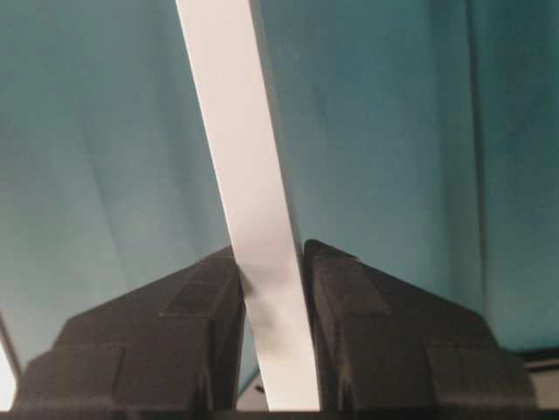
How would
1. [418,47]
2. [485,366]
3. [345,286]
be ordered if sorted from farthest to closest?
[418,47], [345,286], [485,366]

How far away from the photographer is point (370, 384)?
0.271 feet

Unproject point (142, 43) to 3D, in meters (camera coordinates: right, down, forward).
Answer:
(-0.108, -0.142, 0.462)

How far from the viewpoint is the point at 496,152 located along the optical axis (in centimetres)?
46.0

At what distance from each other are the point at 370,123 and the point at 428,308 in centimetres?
40.3

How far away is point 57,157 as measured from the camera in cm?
49.7

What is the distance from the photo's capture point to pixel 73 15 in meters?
0.456

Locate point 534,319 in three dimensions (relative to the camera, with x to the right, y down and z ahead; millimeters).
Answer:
(233, 91, 510)

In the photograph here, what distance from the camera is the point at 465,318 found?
8.8 cm

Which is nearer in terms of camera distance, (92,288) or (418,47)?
(418,47)

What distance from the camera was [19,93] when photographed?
1.572 feet

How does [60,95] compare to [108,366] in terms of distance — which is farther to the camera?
[60,95]

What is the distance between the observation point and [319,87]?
47.2 centimetres

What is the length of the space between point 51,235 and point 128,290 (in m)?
0.087

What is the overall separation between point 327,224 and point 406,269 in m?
0.084

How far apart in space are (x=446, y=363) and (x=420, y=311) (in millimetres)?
15

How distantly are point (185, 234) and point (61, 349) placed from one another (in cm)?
44.1

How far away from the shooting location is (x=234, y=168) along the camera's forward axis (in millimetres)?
124

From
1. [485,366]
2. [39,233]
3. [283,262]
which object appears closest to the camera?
[485,366]

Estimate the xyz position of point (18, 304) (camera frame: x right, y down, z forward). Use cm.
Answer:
(-24.9, 8.3, 55.0)

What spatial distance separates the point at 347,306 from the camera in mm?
98

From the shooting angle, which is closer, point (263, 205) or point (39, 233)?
point (263, 205)
